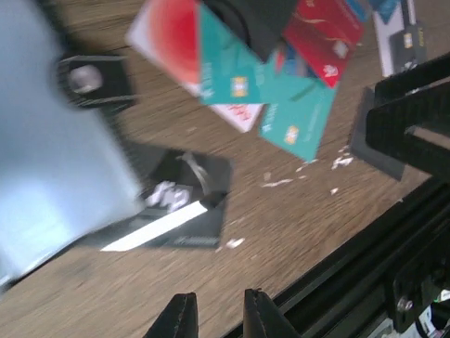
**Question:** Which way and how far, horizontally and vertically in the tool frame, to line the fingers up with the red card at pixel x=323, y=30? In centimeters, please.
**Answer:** right 6.7 centimeters, up 6.2 centimeters

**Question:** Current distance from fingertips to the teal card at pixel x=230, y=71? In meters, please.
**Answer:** 0.145 meters

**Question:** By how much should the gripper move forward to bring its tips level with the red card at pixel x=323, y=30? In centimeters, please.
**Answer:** 18.4 centimeters

